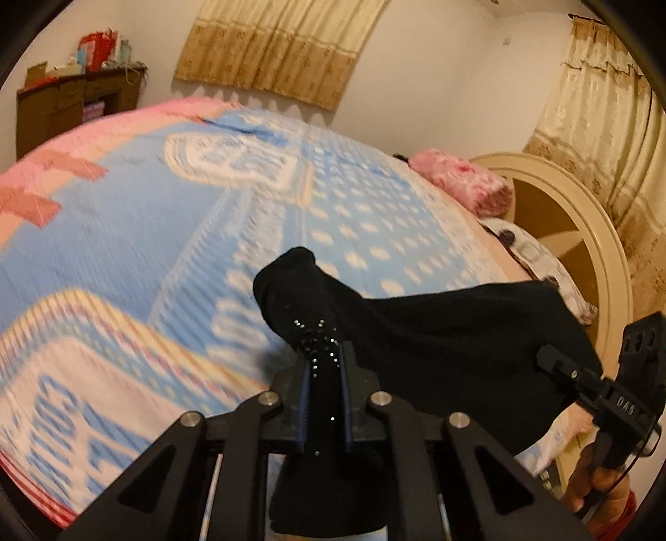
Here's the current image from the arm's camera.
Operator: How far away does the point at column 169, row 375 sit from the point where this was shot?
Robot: Maybe 0.150m.
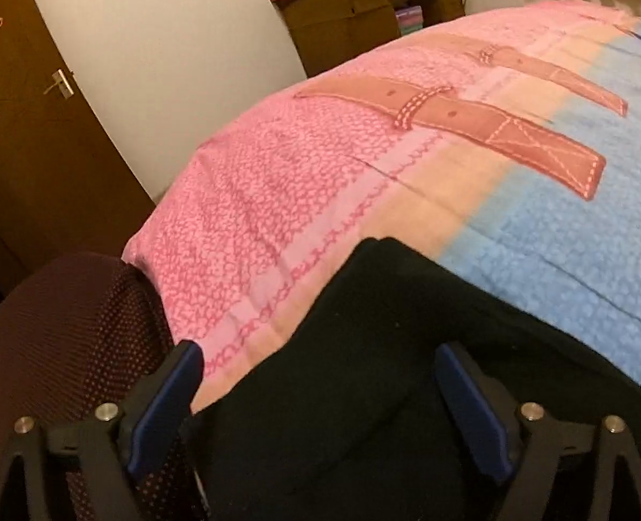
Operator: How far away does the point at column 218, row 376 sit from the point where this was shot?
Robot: Maybe 0.148m.
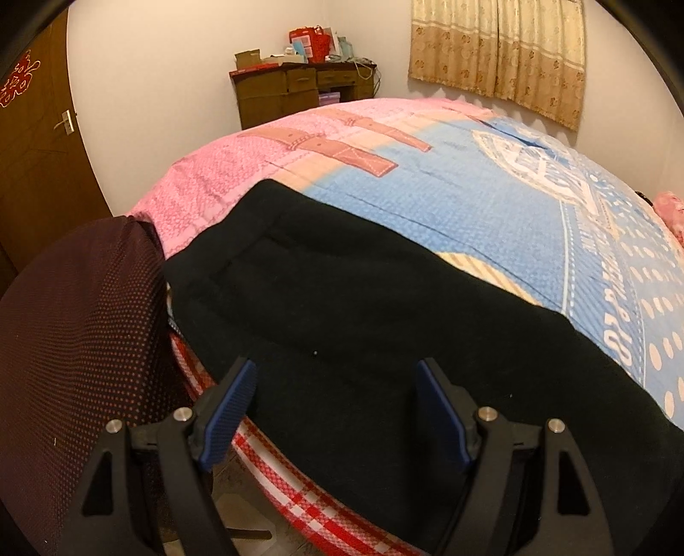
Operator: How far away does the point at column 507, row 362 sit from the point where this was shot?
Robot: Maybe 0.112m.
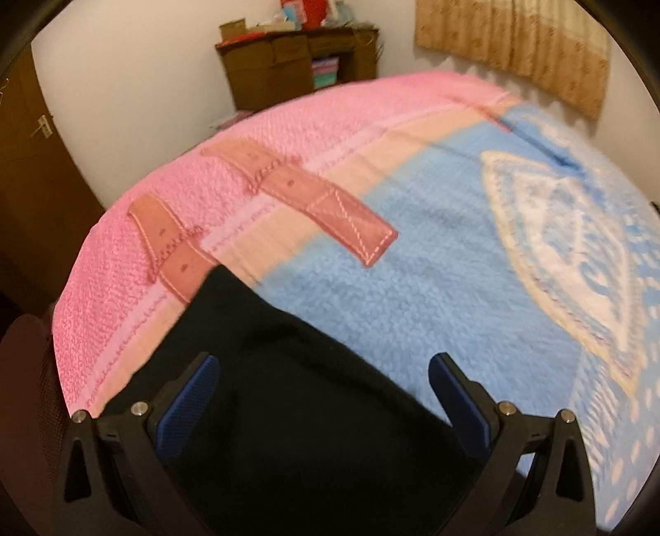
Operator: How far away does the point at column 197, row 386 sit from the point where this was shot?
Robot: Maybe 0.086m.
